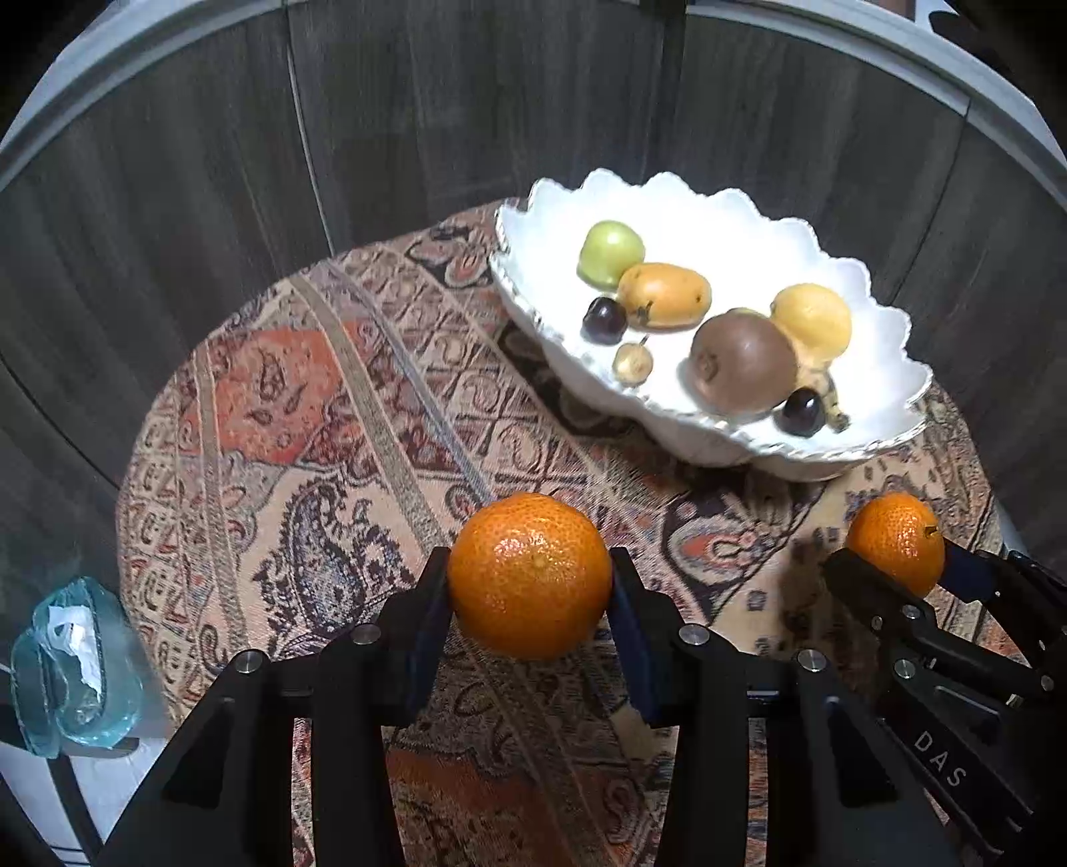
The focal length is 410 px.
Q: Quick check: width of the orange mandarin near (531, 574) in mm?
A: Approx. 41 mm.
Q: How far away from the viewer does the white scalloped bowl near (867, 314) sit in mm?
A: Approx. 209 mm.
Q: Estimate the real-world distance between the white scalloped bowl near (867, 314) and the orange mandarin near (531, 574). [mm]
A: Approx. 300 mm.
Q: I'm trying to figure out if the orange mandarin near (531, 574) or the paisley cloth near (301, 434) is closer to the camera. Which?
A: The orange mandarin.
